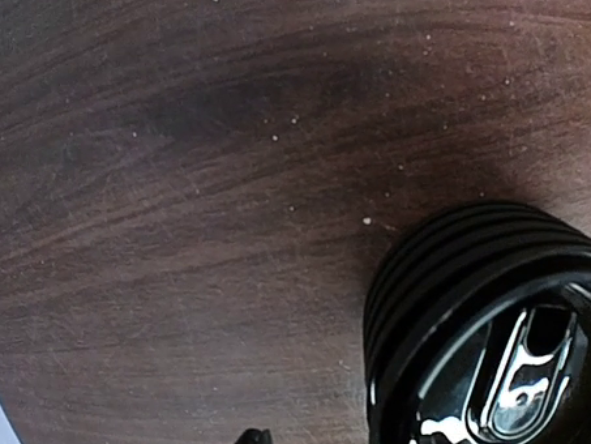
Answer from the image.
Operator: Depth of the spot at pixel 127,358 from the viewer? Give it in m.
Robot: 0.209 m.
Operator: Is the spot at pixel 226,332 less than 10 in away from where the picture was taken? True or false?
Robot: True.
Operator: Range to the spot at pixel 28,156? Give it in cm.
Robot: 19.8 cm.
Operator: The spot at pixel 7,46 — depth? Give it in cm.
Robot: 18.8 cm.
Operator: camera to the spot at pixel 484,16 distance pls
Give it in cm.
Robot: 14.2 cm.
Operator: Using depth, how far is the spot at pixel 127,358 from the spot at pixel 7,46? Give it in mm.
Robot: 176 mm.
